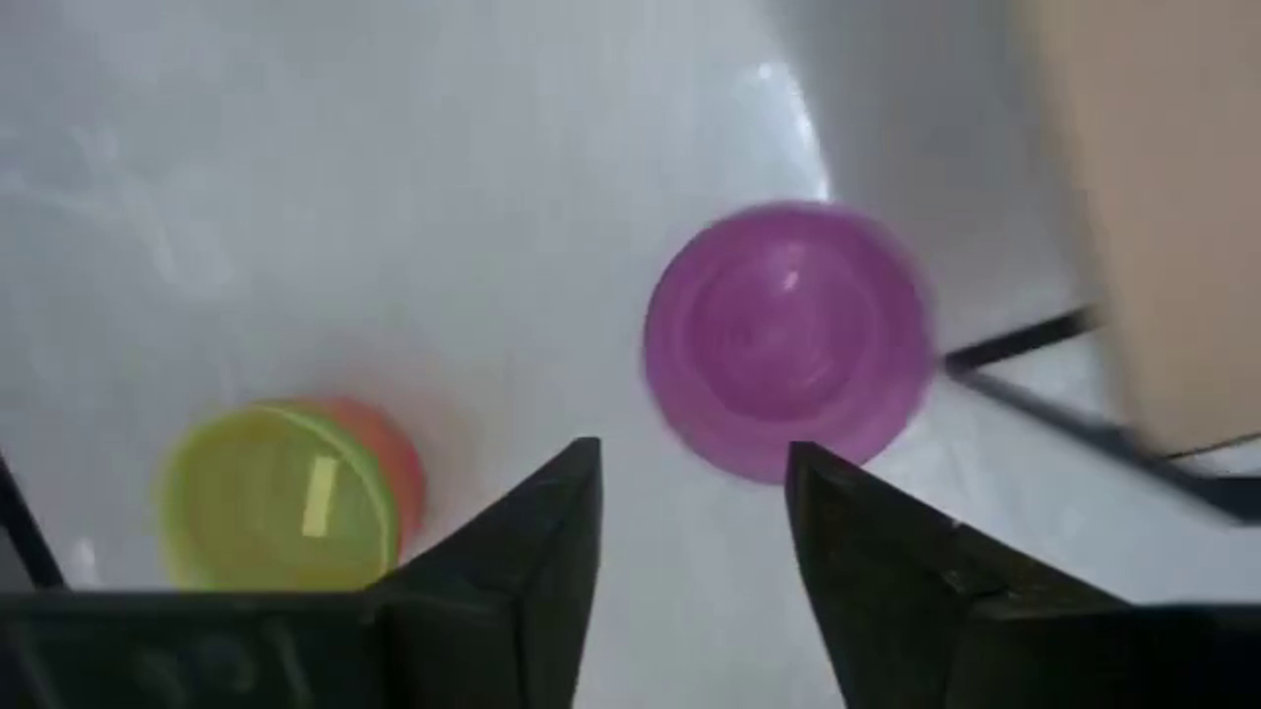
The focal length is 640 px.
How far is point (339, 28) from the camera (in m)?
0.312
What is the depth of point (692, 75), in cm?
29.7
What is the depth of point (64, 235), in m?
0.349
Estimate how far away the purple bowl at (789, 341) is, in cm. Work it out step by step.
True size ≈ 14.1 cm
Edge pixels: (644, 375), (927, 306)
Size in the image = √((927 − 644)² + (375 − 306)²) = 291 px
Distance from the camera = focal length × true size ÷ size in the image = 640 × 14.1 ÷ 291 = 31.0 cm
